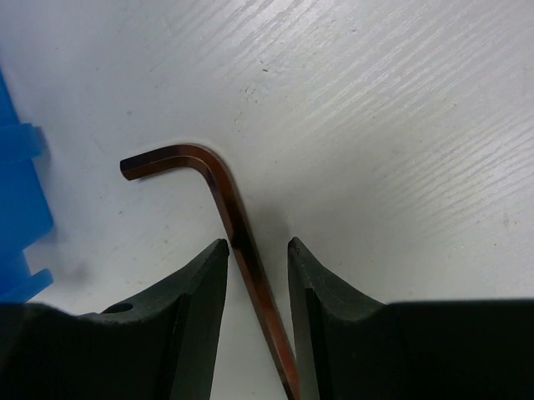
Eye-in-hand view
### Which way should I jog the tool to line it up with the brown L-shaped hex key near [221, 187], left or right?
Left.

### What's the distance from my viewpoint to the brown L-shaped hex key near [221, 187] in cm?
That's 14.8 centimetres.

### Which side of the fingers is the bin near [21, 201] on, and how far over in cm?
Something like 11.1 centimetres to the left.

